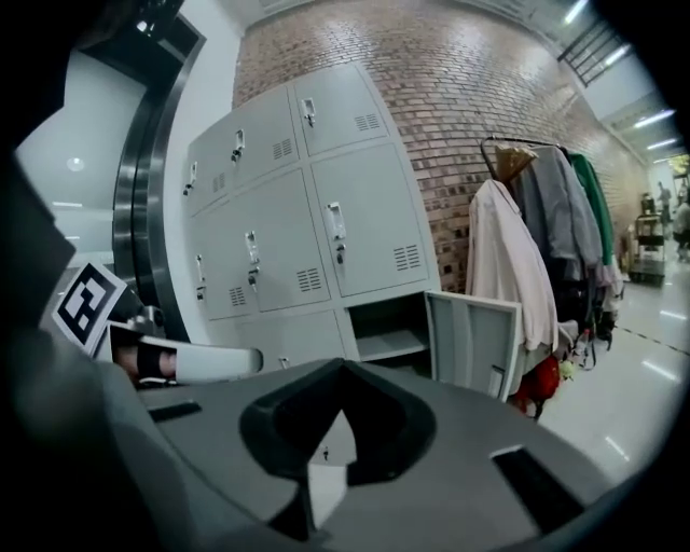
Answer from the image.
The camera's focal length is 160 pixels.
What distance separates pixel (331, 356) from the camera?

Roughly 48.3 cm.

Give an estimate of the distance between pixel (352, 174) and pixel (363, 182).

Estimated: 4.3 cm.

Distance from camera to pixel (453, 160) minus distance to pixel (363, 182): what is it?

by 30.2 cm

